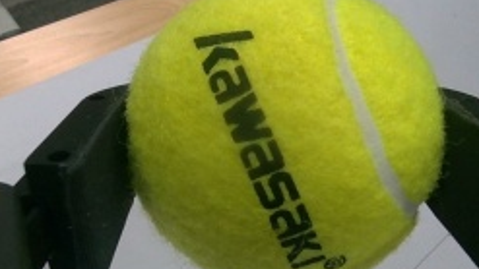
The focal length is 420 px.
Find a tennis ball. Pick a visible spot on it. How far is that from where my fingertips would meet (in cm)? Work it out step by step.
Where the fingertips would meet: at (268, 133), depth ≈ 10.8 cm
Tennis ball: at (286, 119), depth ≈ 7.6 cm
Ahead = object depth - fingertip depth = 7.6 - 10.8 = -3.2 cm
Right of the fingertips ≈ 0.2 cm
Down from the fingertips ≈ -0.1 cm
Distance = √(ahead² + right² + down²) = √((-3.2)² + 0.2² + (-0.1)²) = 3.2 cm
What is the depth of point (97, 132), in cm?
8.5
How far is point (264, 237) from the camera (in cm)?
8.3
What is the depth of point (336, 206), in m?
0.08
